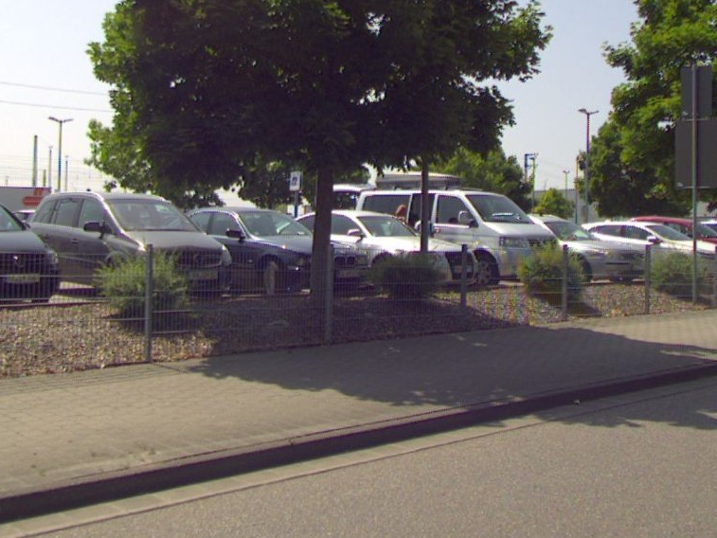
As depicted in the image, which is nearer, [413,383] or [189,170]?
[413,383]

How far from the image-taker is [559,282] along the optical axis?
1578 cm

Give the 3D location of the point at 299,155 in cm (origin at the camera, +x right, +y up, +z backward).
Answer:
(-68, 123, -1054)

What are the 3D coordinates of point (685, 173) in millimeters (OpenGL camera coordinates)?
(6061, 1720, -18254)

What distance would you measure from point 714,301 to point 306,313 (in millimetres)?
9457

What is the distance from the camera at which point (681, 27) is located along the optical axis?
22.1 m

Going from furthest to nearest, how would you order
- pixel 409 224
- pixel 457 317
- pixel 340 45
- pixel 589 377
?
pixel 409 224 > pixel 457 317 > pixel 340 45 > pixel 589 377

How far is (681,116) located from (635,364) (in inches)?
482

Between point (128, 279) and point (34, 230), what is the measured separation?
2849 mm

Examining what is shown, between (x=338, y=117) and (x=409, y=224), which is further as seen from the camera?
(x=409, y=224)

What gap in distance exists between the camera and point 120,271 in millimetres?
10573

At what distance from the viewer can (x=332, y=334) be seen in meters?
10.9

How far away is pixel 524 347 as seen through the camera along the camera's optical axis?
11301 mm

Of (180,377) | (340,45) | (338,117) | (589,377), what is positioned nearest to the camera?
(180,377)

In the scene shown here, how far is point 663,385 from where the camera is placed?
9.84m

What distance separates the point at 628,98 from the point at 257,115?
42.8ft

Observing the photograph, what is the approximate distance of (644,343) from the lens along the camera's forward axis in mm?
12171

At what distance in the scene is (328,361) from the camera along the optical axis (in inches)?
375

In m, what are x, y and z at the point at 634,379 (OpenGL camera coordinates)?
(2.69, -1.05, -9.67)

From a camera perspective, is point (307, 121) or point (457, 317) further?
point (457, 317)

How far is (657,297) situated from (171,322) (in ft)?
34.7

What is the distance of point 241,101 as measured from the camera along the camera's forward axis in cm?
1101

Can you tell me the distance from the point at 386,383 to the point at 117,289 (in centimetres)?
265
